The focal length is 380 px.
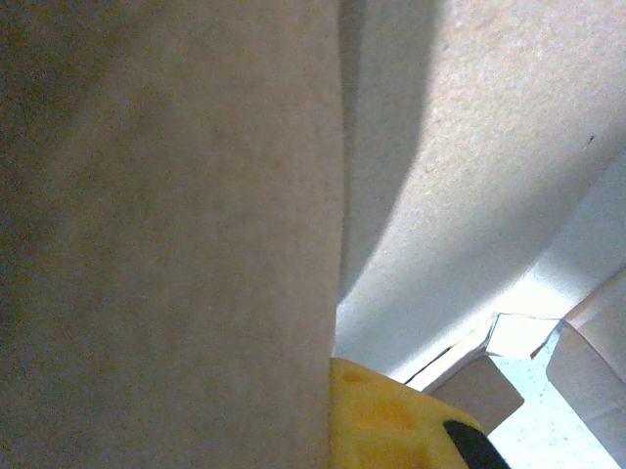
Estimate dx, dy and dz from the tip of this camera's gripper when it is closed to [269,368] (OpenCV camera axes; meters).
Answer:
(-0.008, -0.016, -0.038)

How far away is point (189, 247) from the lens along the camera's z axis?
4.8cm

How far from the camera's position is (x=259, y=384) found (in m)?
0.053

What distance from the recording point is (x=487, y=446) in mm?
56

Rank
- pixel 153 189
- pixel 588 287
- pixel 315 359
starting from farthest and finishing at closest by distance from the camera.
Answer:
pixel 588 287, pixel 315 359, pixel 153 189

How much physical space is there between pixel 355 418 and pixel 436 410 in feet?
0.049

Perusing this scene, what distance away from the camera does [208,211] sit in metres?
0.049

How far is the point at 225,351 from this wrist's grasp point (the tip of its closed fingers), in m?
0.049

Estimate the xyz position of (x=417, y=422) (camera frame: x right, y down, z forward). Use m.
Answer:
(0.017, 0.031, 0.064)

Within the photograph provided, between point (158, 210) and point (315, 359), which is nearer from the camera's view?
point (158, 210)

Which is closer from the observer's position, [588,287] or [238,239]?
[238,239]

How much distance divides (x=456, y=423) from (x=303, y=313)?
31mm

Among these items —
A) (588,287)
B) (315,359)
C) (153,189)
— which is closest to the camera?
(153,189)

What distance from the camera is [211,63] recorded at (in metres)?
0.048

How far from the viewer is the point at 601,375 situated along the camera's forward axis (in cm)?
27.6

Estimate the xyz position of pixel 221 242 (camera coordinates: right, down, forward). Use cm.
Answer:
(-1.2, 0.1, 5.0)

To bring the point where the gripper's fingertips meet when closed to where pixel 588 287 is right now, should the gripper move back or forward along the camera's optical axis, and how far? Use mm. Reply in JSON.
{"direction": "forward", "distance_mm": 165}

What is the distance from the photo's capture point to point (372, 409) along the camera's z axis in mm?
71

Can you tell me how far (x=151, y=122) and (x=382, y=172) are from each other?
2.58 inches

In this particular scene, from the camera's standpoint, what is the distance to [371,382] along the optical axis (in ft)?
0.251

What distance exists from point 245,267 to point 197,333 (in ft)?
0.035

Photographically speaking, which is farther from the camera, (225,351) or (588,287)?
(588,287)

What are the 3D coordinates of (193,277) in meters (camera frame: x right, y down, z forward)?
(-0.015, 0.005, 0.048)

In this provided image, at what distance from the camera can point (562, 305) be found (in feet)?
0.909

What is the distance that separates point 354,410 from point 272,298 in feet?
0.101
